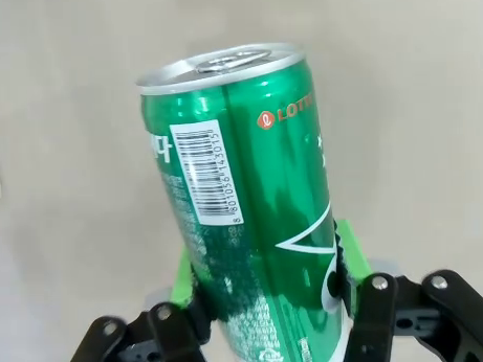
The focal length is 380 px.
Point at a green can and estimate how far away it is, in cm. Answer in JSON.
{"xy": [231, 117], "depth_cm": 9.7}
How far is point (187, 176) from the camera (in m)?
0.105
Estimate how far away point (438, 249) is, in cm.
27.7
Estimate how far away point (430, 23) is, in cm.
22.2
